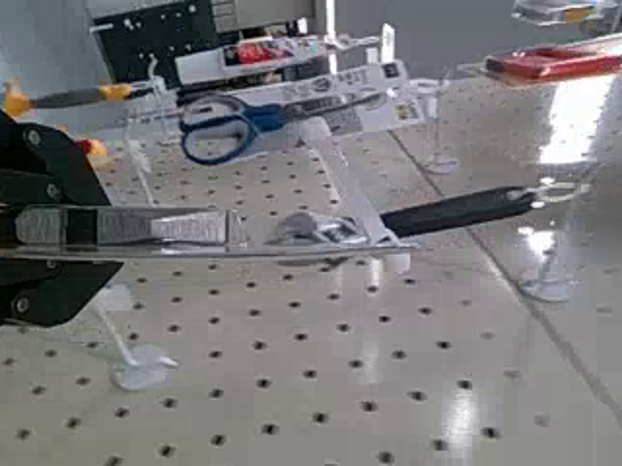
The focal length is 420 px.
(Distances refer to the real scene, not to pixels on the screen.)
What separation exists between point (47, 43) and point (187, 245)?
3.673 meters

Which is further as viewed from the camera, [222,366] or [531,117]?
[531,117]

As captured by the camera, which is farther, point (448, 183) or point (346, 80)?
point (448, 183)

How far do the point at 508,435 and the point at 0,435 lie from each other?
29.0 centimetres

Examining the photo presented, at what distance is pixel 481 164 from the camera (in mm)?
431

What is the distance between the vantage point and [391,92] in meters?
0.367

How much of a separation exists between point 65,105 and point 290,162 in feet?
0.888

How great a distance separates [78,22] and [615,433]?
4.423m

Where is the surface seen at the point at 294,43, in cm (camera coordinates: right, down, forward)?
(-2.0, -22.1, 48.9)

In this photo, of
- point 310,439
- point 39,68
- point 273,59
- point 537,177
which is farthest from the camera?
point 39,68

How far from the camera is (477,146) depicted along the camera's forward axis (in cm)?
45.9

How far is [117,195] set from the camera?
1.455ft

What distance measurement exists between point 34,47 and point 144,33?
1355 mm

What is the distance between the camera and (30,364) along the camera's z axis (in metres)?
0.280

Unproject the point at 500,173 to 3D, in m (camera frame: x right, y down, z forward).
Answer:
(0.184, -0.058, 0.416)

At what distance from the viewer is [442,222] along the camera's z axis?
22.7cm

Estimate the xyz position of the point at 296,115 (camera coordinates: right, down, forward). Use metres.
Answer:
(-0.013, -0.100, 0.359)

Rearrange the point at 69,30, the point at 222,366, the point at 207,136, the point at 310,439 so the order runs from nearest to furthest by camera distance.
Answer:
the point at 310,439
the point at 222,366
the point at 207,136
the point at 69,30

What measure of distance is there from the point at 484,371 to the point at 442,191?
194 millimetres

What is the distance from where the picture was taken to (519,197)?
232 mm

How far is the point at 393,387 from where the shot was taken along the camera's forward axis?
250mm

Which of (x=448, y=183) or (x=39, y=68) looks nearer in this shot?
(x=448, y=183)

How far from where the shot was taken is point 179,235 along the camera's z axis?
4.53 inches
